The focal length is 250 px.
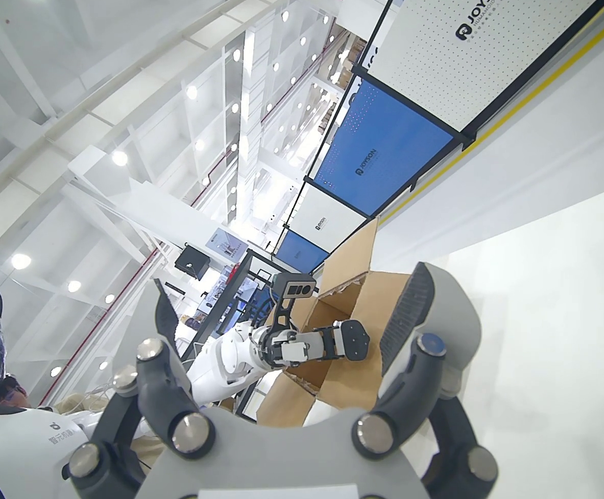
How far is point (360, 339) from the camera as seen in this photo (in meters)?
0.355

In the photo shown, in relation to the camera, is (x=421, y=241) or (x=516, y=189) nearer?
(x=516, y=189)

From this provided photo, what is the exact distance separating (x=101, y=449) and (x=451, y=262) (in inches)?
22.40

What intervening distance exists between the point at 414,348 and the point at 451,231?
6.313 feet

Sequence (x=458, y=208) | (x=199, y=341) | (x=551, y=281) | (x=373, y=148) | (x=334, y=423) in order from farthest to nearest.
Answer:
(x=373, y=148) → (x=458, y=208) → (x=199, y=341) → (x=551, y=281) → (x=334, y=423)

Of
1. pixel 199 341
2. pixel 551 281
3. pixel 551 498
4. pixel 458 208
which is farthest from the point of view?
pixel 458 208

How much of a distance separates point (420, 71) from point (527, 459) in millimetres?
2438

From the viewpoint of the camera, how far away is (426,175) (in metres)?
2.710

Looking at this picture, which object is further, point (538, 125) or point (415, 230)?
point (415, 230)

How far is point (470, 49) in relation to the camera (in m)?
1.644

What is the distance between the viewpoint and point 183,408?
0.063 m

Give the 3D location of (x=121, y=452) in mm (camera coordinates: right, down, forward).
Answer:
(-52, 58, 65)

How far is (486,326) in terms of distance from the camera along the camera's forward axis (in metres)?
0.347

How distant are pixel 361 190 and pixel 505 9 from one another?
205.1 centimetres

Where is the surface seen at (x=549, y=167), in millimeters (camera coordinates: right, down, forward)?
(1246, -410, 1169)

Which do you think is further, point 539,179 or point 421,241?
point 421,241

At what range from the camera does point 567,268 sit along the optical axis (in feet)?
0.921

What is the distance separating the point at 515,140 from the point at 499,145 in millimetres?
159

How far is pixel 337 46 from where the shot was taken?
718.8cm

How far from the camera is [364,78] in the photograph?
2.117m

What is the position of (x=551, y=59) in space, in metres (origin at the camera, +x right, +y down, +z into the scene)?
(1.699, -1.295, 1.496)

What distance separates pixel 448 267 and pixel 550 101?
69.54 inches

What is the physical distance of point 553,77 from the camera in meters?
1.442
